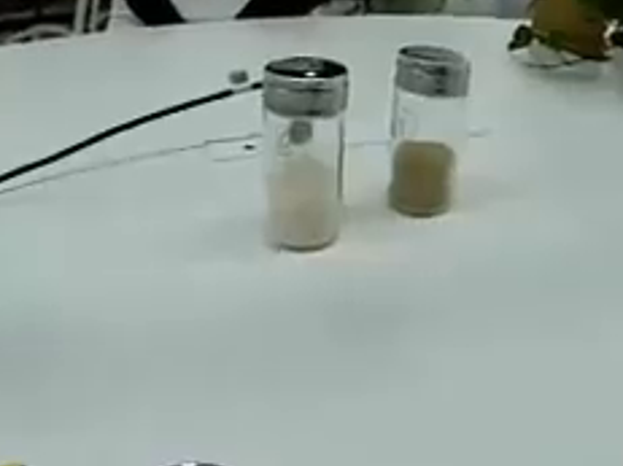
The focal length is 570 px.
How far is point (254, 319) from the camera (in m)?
0.329
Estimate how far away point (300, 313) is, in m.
0.335
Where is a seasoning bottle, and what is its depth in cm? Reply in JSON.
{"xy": [427, 109], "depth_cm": 39.7}
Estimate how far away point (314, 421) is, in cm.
26.7
